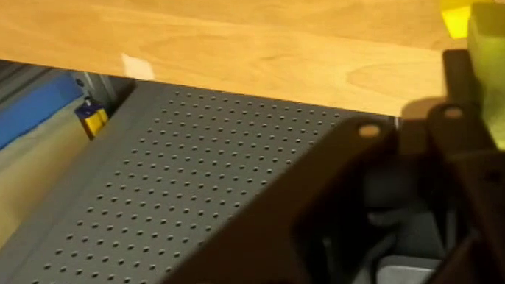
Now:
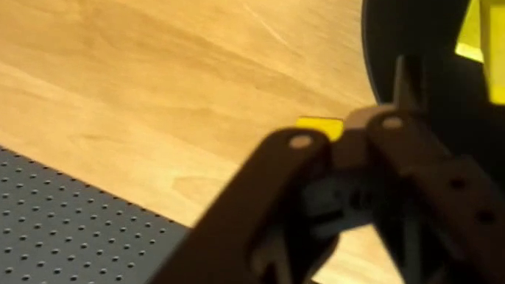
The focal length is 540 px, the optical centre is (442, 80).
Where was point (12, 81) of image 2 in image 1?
[193, 29]
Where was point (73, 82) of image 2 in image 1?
[241, 15]
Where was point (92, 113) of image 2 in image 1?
[264, 37]
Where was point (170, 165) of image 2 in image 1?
[341, 63]
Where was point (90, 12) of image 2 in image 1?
out of view
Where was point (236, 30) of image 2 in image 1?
out of view
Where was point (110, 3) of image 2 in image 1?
out of view
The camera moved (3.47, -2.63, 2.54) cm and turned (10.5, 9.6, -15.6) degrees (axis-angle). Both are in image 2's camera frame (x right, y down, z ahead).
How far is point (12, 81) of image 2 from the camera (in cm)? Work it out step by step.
In image 1: (193, 29)
Lens distortion: small
Without the rotation = (193, 29) rotated by (-10.5, -9.6, 15.6) degrees = (90, 43)
Parallax in x = 90 - 12 = 78 px
Pixels from centre = 90 - 442 = -352 px
Depth = (focal length * move right - pixels from centre * move ahead) / parallax = (540 * 3.47 - (-352) * 2.54) / 78 = (1873.8 - (-894.08)) / 78 = 2767.88 / 78 = 35.5 cm
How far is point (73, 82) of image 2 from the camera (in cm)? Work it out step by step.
In image 1: (241, 15)
Lens distortion: small
Without the rotation = (241, 15) rotated by (-10.5, -9.6, 15.6) degrees = (149, 44)
Parallax in x = 149 - 73 = 76 px
Pixels from centre = 149 - 442 = -293 px
Depth = (focal length * move right - pixels from centre * move ahead) / parallax = (540 * 3.47 - (-293) * 2.54) / 76 = (1873.8 - (-744.22)) / 76 = 2618.02 / 76 = 34.4 cm
